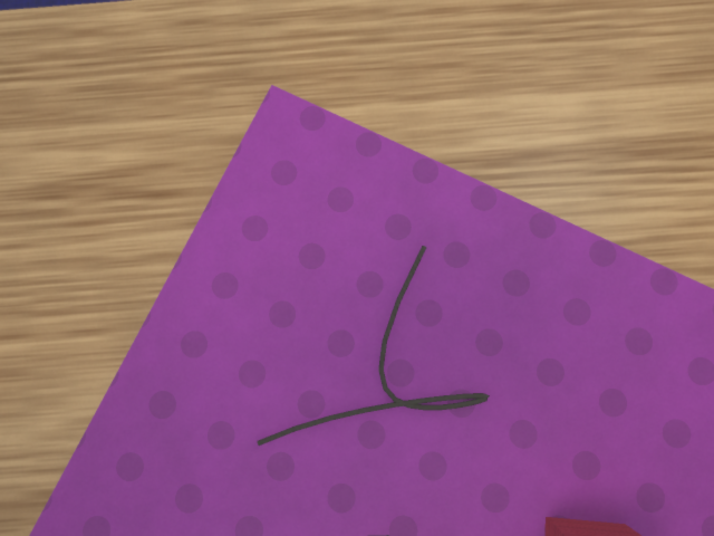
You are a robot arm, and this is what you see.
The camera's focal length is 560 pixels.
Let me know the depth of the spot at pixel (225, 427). 38.0 cm
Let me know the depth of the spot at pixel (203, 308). 39.2 cm
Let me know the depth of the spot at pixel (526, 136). 40.7 cm
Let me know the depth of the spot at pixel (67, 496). 37.6 cm
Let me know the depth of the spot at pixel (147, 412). 38.2 cm
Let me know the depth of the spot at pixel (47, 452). 38.2 cm
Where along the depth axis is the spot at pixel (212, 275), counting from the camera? 39.5 cm
